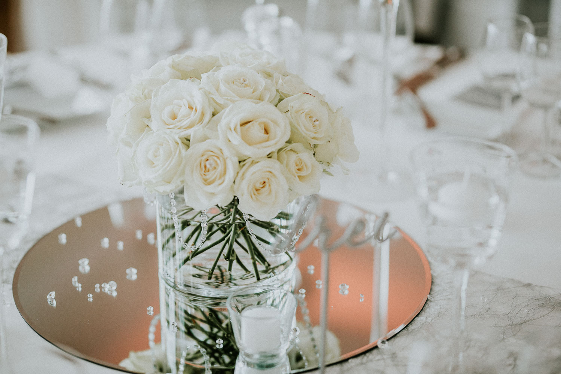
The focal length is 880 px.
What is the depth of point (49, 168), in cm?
123.5
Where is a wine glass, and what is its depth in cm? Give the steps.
Pixel: (502, 59)
Edge pixels: (499, 140), (506, 18)
Apparent span = √((506 − 499)² + (140 − 18)²) = 122 px
True span ≈ 17.5 cm
Distance from the camera = focal length × true span ÷ apparent span = 880 × 17.5 ÷ 122 = 126.2 cm
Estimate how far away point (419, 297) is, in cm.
87.6
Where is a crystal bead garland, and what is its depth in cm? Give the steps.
Pixel: (177, 228)
Edge pixels: (168, 194), (201, 246)
Apparent span = √((201 − 168)² + (246 − 194)²) = 62 px
True span ≈ 5.8 cm
Distance from the camera = focal length × true span ÷ apparent span = 880 × 5.8 ÷ 62 = 82.3 cm
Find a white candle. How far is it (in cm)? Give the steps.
Pixel: (462, 201)
Edge pixels: (430, 211), (491, 192)
Apparent span = √((491 − 430)² + (211 − 192)²) = 64 px
True span ≈ 5.9 cm
Distance from the camera = focal length × true span ÷ apparent span = 880 × 5.9 ÷ 64 = 81.1 cm
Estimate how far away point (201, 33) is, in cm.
166.3
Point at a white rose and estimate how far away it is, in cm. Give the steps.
Pixel: (237, 86)
Edge pixels: (201, 84), (276, 89)
Apparent span = √((276 − 201)² + (89 − 84)²) = 75 px
True span ≈ 6.6 cm
Distance from the camera = focal length × true span ÷ apparent span = 880 × 6.6 ÷ 75 = 77.4 cm
